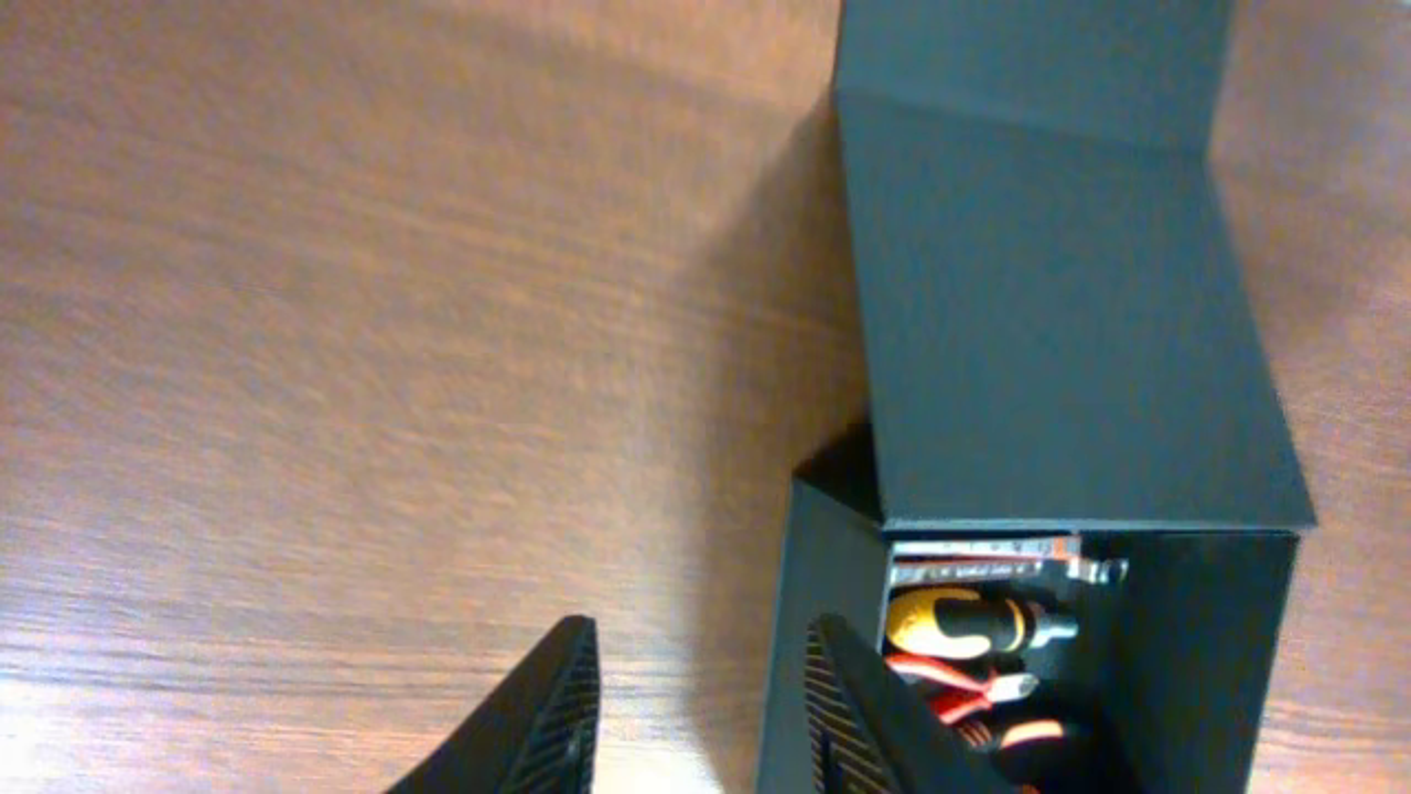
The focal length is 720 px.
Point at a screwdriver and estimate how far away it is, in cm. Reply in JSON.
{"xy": [949, 625], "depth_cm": 31.9}
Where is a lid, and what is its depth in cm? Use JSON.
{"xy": [1074, 400], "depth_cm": 25.8}
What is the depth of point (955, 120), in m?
0.31
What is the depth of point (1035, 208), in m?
0.29
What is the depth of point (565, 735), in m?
0.08
